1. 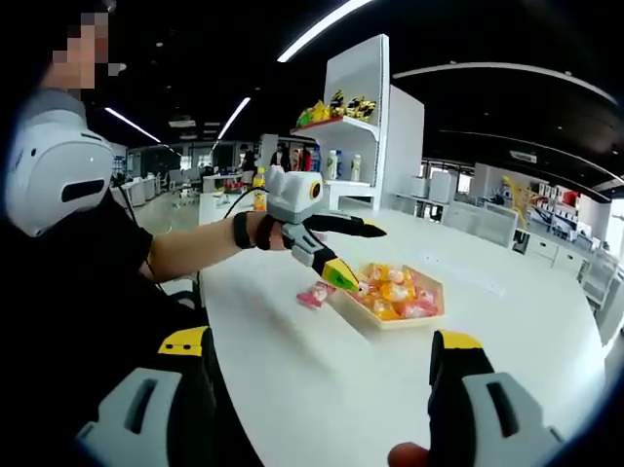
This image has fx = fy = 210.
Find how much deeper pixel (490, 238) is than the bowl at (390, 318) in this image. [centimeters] 54.4 cm.
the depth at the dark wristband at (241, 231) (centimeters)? 32.8 cm.
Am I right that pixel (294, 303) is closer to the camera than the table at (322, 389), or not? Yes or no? No.
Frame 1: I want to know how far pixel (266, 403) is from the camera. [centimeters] 15.7 cm.
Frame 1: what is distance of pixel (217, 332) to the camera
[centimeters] 24.7 cm.
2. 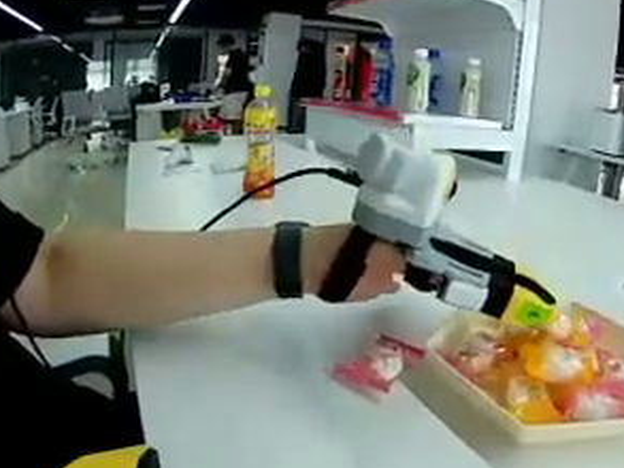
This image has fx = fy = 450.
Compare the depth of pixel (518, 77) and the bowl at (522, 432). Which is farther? Pixel (518, 77).
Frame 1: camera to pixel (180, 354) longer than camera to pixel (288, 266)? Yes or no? No.
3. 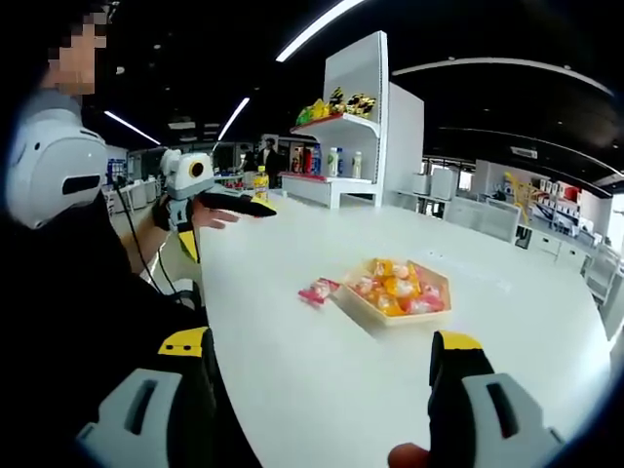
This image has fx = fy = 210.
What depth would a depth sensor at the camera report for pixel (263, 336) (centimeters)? 24.9 cm.
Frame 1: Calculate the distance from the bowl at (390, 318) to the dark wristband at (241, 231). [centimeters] 28.2 cm.
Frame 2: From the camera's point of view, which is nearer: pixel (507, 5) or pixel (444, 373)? Pixel (444, 373).
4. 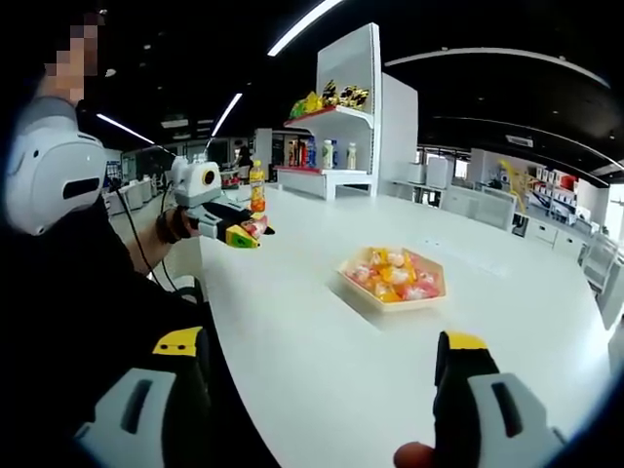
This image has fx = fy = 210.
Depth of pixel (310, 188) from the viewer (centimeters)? 121.7 cm.
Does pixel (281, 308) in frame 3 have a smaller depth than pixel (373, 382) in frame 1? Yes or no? No.
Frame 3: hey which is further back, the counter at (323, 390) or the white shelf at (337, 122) The white shelf.
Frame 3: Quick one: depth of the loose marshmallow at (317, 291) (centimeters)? 32.8 cm.
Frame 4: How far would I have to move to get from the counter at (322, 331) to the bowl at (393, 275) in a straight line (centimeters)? 15.0 cm.
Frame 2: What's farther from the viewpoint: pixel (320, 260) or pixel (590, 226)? Pixel (590, 226).
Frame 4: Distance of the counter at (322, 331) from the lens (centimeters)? 25.9 cm.
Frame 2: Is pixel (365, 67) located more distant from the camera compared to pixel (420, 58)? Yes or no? Yes.
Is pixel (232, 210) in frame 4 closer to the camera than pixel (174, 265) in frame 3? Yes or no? Yes.
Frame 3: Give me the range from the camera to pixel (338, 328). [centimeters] 27.4 cm.
